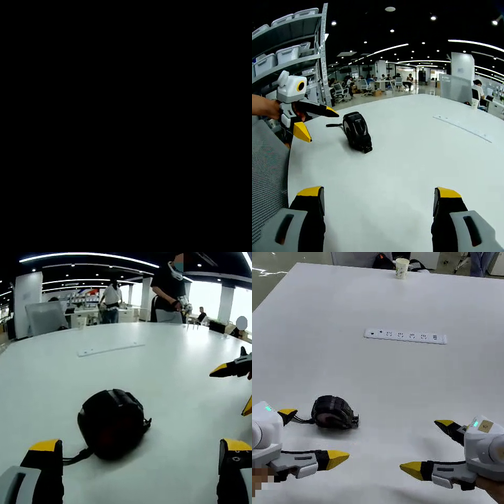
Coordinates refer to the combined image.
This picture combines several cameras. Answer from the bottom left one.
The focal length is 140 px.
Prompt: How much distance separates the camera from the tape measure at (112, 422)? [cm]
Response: The tape measure at (112, 422) sits 14 centimeters from the camera.

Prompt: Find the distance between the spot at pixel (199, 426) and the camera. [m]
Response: In this image, the depth of the spot at pixel (199, 426) is roughly 0.22 meters.

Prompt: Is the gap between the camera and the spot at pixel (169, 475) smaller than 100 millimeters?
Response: Nope.

